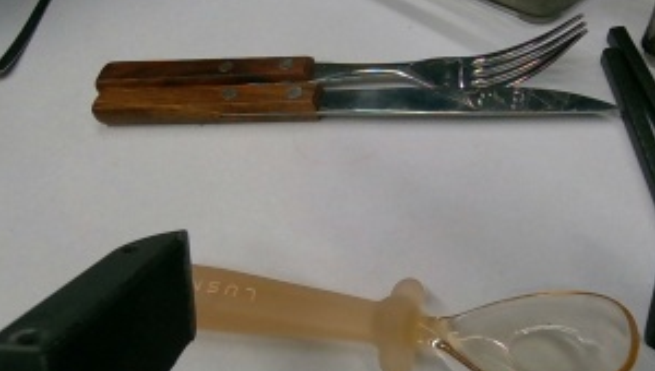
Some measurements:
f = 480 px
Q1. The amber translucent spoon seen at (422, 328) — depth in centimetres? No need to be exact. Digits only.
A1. 12

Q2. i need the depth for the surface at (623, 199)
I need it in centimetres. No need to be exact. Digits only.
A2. 14

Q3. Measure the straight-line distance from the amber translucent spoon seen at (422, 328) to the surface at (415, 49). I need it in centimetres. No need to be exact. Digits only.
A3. 13

